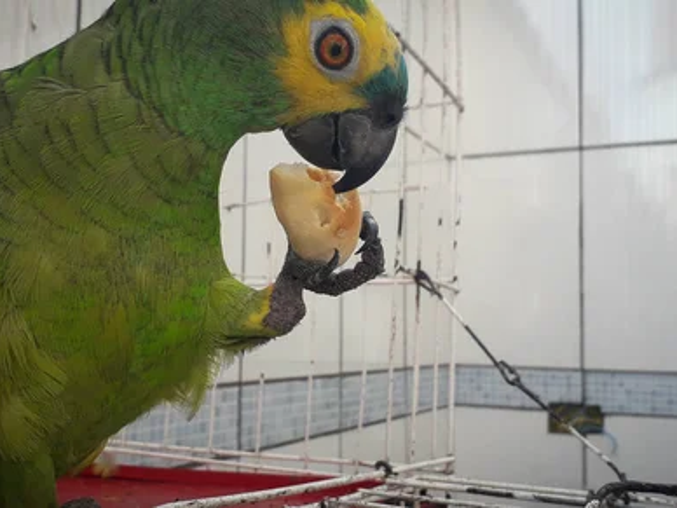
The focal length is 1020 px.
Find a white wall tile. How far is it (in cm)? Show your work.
Location: (663, 259)
Edge pixels: (663, 147), (665, 369)
Size in pixels = sqrt((665 - 663)^2 + (369 - 147)^2) = 222 px
True size: about 23.5 cm
Depth = focal length * true size / size in pixels = 1020 * 23.5 / 222 = 108.0 cm
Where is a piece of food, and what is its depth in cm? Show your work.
Location: (314, 212)
Edge pixels: (278, 164), (349, 257)
Size in pixels = sqrt((349 - 278)^2 + (257 - 164)^2) = 117 px
True size: about 4.8 cm
Depth = focal length * true size / size in pixels = 1020 * 4.8 / 117 = 41.8 cm
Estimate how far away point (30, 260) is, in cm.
37.9
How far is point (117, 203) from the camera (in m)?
0.389
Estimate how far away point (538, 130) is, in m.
1.150
